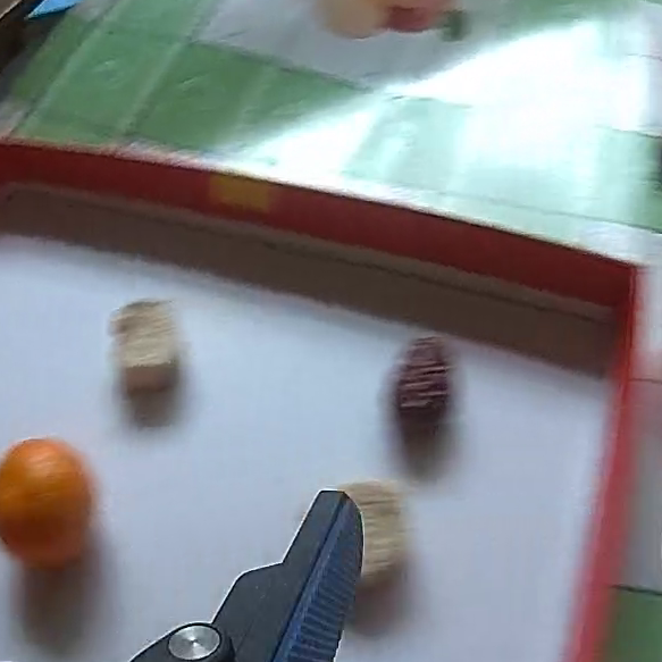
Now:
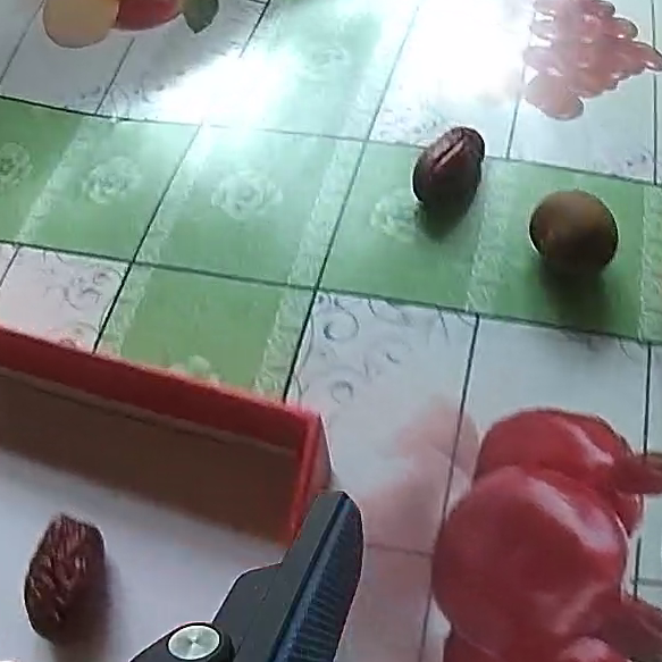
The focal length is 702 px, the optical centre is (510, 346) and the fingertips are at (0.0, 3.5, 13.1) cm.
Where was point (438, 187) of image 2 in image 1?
out of view
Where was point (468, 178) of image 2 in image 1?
out of view
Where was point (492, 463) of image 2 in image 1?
out of view
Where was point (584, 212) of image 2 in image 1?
out of view
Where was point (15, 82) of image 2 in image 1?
[298, 56]
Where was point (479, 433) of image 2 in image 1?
out of view
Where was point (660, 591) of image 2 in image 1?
out of view
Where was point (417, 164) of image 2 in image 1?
[653, 144]
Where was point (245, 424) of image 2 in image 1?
[578, 282]
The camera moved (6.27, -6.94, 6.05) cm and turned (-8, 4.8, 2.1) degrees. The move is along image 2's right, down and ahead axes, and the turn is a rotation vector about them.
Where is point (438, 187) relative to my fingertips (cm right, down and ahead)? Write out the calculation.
Match in image 1: out of view, so can't triangulate
Depth by eye ≈ 20.5 cm
Right of the camera = (x - centre x) · depth / focal length = (438 - 510) · 20.5 / 702 = -2.1 cm
Down from the camera = (y - centre y) · depth / focal length = (187 - 346) · 20.5 / 702 = -4.6 cm
Offset = (right, down, depth) - fingertips = (-2.1, -4.6, 20.5) - (0.0, 3.5, 13.1) = (-2.1, -8.1, 7.4) cm
Between the fingers? no
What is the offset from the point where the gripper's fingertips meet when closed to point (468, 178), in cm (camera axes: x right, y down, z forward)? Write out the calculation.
Match in image 1: out of view, so can't triangulate
Depth by eye ≈ 21.0 cm
Right of the camera = (x - centre x) · depth / focal length = (468 - 510) · 21.0 / 702 = -1.3 cm
Down from the camera = (y - centre y) · depth / focal length = (178 - 346) · 21.0 / 702 = -5.0 cm
Offset = (right, down, depth) - fingertips = (-1.3, -5.0, 21.0) - (0.0, 3.5, 13.1) = (-1.3, -8.5, 7.9) cm
Between the fingers? no
